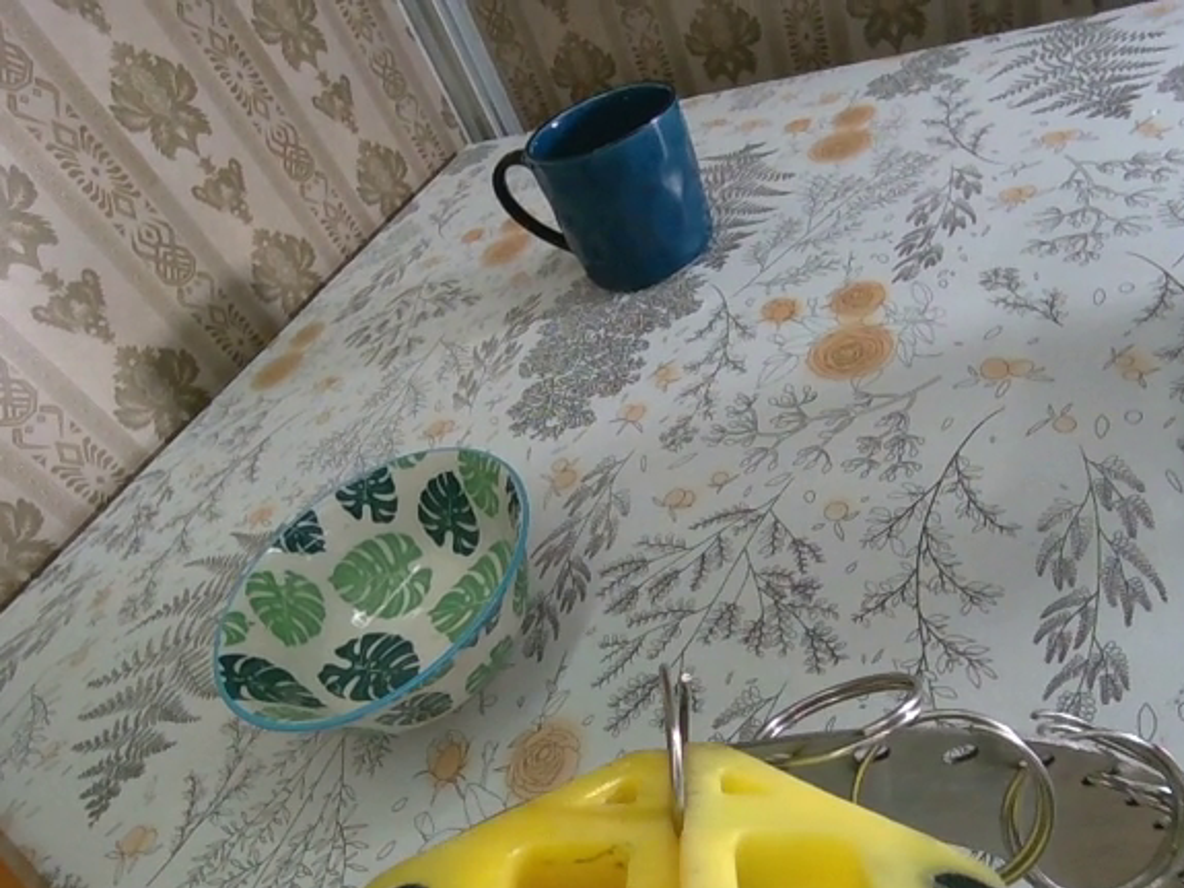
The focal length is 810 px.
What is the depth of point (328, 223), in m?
0.661
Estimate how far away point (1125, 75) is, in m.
0.455
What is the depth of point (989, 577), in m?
0.262
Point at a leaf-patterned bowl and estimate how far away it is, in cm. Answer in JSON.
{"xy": [377, 608], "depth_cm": 32.9}
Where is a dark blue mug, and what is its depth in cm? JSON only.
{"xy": [614, 165], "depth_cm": 41.0}
